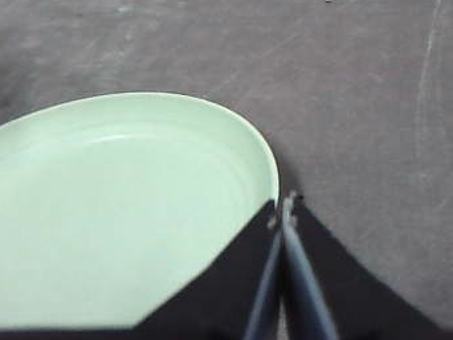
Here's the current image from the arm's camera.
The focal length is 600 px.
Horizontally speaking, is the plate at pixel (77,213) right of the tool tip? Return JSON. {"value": false}
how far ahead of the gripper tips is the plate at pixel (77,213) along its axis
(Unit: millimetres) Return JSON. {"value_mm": 158}
